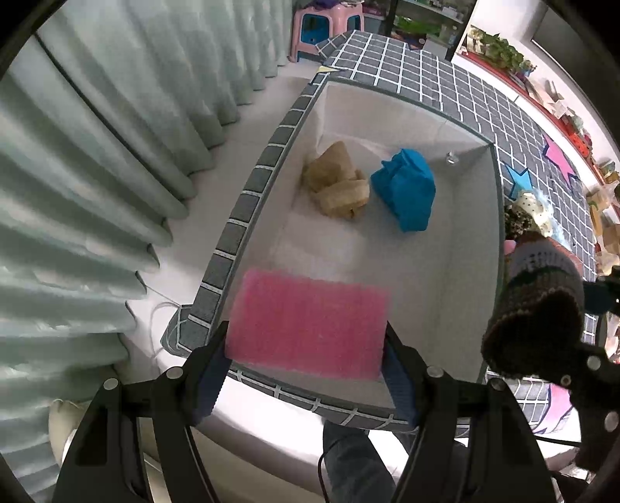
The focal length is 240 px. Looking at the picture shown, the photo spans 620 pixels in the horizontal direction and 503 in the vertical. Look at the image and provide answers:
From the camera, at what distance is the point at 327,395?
5.22 inches

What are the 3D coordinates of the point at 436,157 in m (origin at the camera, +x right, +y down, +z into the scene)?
(0.170, -0.137, 0.250)

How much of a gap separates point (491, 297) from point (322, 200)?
7.25 inches

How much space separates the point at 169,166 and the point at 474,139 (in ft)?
2.711

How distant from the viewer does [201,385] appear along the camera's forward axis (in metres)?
0.069

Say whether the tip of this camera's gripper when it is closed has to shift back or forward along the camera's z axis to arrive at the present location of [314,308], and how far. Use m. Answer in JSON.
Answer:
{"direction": "back", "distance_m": 0.033}

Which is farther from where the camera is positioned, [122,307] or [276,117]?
[276,117]

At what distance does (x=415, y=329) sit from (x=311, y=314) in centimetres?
18.4

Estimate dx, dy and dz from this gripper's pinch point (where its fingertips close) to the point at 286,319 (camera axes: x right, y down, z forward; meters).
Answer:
(-0.007, -0.012, -0.035)

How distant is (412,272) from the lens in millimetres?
243

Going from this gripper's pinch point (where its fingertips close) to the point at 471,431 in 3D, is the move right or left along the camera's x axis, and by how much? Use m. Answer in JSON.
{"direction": "right", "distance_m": 0.057}

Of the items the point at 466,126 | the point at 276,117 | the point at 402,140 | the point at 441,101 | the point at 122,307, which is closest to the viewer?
the point at 466,126

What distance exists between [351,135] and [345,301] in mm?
260

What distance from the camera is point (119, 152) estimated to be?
0.435 metres

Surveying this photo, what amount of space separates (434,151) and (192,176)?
0.944 metres

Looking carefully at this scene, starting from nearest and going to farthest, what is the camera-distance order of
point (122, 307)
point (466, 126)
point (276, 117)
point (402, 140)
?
1. point (466, 126)
2. point (402, 140)
3. point (122, 307)
4. point (276, 117)

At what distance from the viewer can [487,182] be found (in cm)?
18.9

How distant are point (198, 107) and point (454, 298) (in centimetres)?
92.6

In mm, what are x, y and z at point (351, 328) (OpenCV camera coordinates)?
(19, 26, 93)

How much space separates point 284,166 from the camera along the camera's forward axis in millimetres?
171

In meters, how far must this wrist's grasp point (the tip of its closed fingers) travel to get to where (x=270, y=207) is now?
0.094

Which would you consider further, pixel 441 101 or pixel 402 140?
pixel 441 101

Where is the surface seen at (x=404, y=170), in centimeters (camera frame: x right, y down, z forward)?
(9.2, -8.6, 19.5)

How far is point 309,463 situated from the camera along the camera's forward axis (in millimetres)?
647

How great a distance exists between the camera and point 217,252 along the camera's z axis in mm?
251

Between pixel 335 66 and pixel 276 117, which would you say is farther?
pixel 276 117

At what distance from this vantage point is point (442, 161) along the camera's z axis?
250 millimetres
